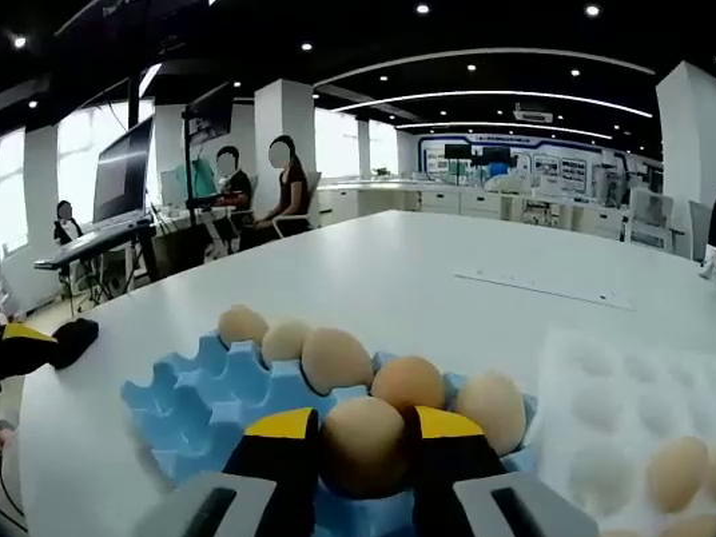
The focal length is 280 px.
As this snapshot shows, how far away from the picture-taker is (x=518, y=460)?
92 millimetres

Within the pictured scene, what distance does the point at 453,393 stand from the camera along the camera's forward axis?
134mm

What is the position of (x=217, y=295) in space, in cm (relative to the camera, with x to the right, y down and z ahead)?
(-21.2, 4.0, 38.6)

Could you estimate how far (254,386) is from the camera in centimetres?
16.5

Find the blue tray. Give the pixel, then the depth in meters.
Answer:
[172,414], 0.131 meters

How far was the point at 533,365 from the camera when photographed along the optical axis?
202 millimetres

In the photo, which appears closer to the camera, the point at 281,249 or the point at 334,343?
the point at 334,343

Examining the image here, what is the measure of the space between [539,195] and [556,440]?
289.7 centimetres

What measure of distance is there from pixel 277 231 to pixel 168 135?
3435 millimetres

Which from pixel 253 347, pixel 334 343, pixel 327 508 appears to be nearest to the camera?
pixel 327 508

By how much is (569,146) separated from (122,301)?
25.385ft

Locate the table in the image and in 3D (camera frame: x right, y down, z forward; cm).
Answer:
[465,267], at (17.9, -0.2, 44.9)

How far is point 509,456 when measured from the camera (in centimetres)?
9.7

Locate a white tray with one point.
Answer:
(627, 414)

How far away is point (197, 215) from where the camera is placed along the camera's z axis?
68.50 inches

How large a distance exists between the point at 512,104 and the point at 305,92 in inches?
181.98

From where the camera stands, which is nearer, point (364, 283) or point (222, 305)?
point (222, 305)

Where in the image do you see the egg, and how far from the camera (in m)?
(364, 444), 0.087 m

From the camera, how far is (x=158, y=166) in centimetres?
352.4

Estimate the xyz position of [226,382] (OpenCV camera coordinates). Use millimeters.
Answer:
(-90, 77, 166)

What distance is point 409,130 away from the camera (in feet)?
20.294
